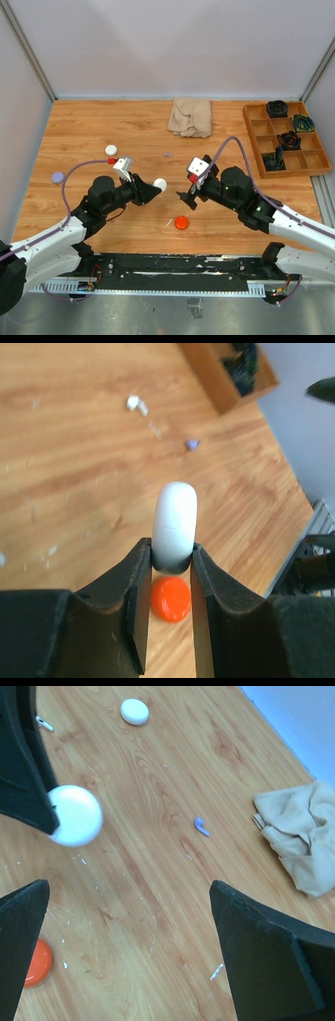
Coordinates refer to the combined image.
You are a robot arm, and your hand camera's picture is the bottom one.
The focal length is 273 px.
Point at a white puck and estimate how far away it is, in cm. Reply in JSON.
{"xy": [134, 711], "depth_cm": 45.9}
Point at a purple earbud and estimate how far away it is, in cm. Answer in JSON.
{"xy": [200, 826], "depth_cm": 42.0}
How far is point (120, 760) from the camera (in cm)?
43.4
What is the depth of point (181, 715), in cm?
51.7
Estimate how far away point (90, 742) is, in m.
0.43
